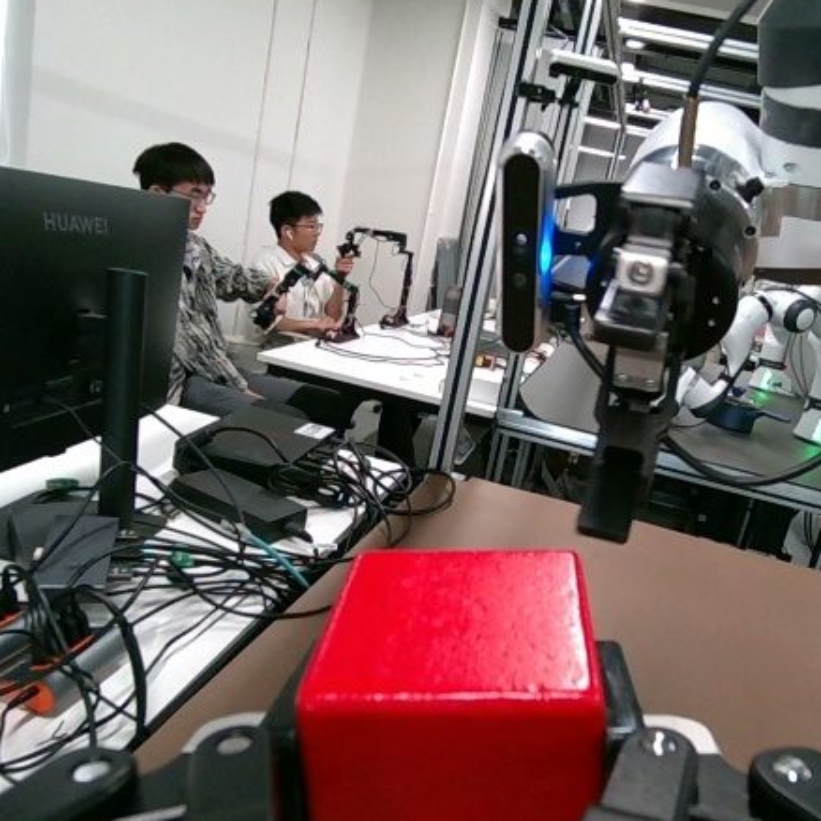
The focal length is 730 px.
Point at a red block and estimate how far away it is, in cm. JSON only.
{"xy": [452, 696], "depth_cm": 11.3}
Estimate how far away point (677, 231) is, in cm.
31.0
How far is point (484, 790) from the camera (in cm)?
11.3
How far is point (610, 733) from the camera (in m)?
0.12
